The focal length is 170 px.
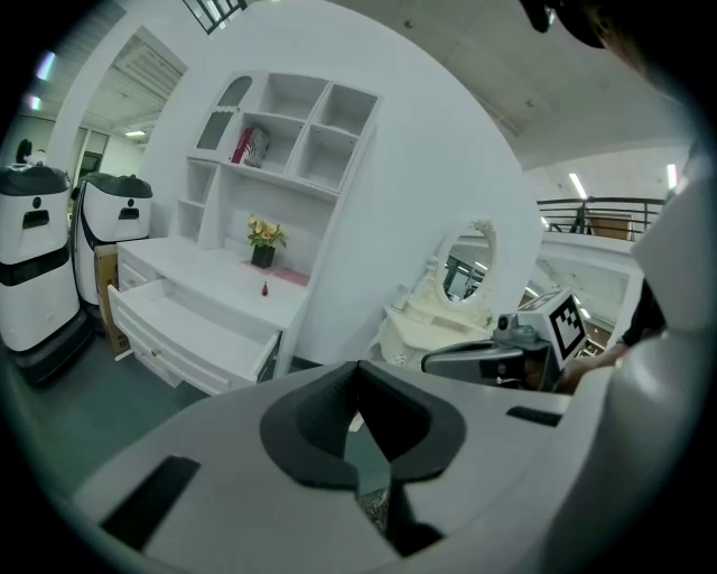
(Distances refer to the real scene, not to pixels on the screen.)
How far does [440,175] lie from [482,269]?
33.10 inches

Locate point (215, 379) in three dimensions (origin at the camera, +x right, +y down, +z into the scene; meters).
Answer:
(-0.352, 0.240, 0.312)

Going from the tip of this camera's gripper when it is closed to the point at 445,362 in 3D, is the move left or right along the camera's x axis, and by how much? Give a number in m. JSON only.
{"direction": "right", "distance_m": 0.078}

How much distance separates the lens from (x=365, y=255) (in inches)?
43.47

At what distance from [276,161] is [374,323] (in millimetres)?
1321

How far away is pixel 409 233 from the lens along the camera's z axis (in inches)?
42.94

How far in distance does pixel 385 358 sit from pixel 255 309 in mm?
739

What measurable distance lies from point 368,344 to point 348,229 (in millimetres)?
881

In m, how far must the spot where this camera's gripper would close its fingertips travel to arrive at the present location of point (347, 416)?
0.039

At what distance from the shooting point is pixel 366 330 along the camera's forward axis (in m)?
1.256

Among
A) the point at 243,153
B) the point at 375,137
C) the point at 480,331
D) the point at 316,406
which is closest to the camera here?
the point at 316,406

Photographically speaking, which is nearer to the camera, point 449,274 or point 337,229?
point 337,229

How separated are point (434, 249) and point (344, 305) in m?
0.756

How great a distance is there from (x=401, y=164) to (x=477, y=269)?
103.3 centimetres

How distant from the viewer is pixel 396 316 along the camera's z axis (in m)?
1.036

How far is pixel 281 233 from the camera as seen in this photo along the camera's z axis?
781 millimetres

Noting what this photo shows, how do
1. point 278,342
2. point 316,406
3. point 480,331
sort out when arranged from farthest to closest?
point 480,331 > point 278,342 > point 316,406

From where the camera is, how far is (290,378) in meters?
0.077

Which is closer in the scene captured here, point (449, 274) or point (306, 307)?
point (306, 307)

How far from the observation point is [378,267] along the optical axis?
1134 millimetres

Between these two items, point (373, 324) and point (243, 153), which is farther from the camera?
point (373, 324)

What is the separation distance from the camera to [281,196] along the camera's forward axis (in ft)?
3.159

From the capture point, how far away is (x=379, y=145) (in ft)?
3.011

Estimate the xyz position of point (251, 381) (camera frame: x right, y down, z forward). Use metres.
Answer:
(-0.246, 0.230, 0.323)

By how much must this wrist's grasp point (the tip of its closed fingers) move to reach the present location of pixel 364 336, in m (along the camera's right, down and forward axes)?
(0.048, 0.363, 1.160)

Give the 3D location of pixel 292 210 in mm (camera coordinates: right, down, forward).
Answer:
(-411, -467, 992)

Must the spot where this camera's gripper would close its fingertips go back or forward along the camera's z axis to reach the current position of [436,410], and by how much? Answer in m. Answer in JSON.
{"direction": "back", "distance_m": 0.060}
